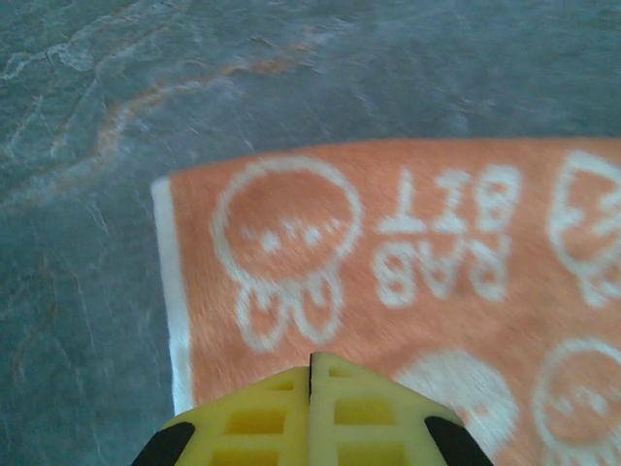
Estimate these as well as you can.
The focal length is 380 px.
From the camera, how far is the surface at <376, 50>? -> ~13.9 cm
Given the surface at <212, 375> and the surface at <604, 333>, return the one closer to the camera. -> the surface at <212, 375>
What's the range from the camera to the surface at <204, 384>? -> ~13.0 cm
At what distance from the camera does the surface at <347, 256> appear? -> ~14.1 cm
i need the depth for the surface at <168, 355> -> ~13.5 cm
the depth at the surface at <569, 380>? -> ~15.6 cm
